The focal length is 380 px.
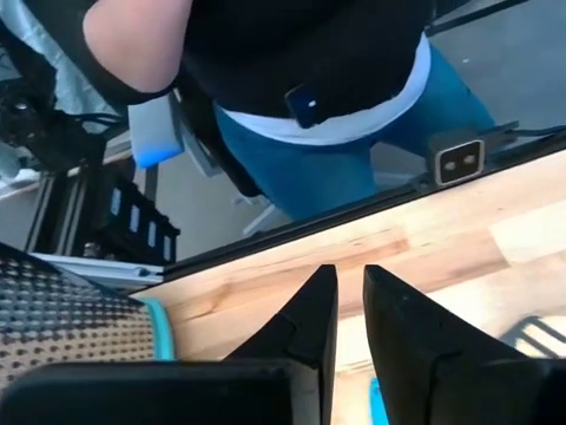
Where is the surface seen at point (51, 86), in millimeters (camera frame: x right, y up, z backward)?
(-303, 165, -529)

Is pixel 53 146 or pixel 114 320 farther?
pixel 53 146

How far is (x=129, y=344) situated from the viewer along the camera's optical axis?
0.32m

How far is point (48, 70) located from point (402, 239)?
0.50 m

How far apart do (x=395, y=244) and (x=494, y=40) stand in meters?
1.82

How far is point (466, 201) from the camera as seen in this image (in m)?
0.35

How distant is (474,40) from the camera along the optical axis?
1741mm

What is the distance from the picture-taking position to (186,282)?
0.40 meters

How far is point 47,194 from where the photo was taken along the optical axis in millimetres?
540

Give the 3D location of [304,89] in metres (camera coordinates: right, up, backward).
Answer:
(0.029, 0.156, -0.483)

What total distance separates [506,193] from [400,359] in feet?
1.08

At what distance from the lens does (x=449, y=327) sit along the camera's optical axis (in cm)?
6.5

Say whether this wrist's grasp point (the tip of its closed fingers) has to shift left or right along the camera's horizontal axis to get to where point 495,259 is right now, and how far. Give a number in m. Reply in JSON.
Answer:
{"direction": "right", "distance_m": 0.160}

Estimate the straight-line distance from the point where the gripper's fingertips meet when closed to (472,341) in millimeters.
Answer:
49

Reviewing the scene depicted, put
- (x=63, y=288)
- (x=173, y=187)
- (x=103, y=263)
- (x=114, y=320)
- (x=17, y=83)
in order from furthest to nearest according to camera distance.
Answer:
1. (x=173, y=187)
2. (x=17, y=83)
3. (x=103, y=263)
4. (x=114, y=320)
5. (x=63, y=288)

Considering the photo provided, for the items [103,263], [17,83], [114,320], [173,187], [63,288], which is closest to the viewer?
[63,288]

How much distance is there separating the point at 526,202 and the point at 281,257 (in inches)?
9.25

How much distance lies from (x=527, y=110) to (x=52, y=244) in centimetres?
160.5

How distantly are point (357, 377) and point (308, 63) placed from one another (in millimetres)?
351

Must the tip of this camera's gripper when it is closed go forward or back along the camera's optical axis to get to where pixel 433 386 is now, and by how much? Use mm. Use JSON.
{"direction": "back", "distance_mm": 50}

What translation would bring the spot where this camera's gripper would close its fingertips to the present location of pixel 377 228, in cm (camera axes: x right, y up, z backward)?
(7.1, 0.4, -25.5)

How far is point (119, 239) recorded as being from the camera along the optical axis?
53.4 cm

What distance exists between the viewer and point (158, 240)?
622 mm

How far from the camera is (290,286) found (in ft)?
1.18

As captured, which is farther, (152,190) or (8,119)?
(152,190)

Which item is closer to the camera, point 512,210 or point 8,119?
point 512,210

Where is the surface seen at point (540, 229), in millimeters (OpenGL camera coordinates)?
(222, -15, -308)
